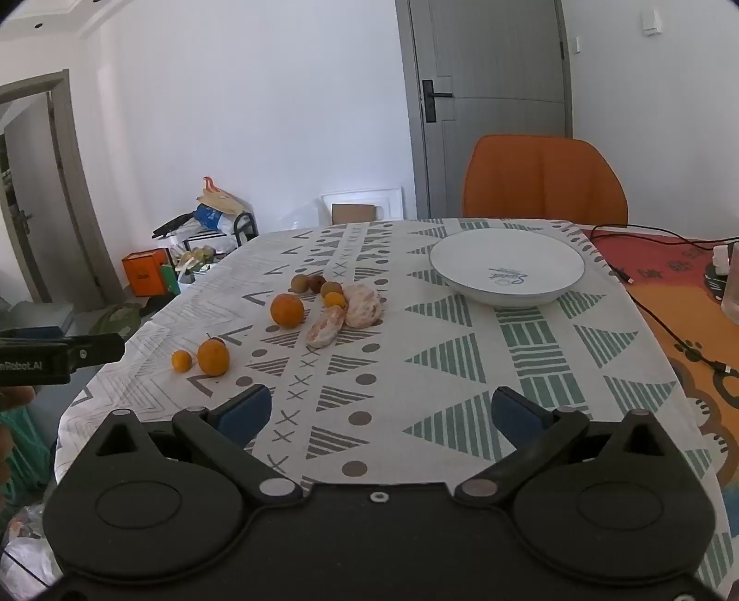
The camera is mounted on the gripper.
In the photo, the white plate at (501,268) appears, relative to the smaller orange fruit at (180,358), more to the right.
The small orange fruit at (286,309) lies, in relation to the white plate at (501,268), on the left side of it in the image.
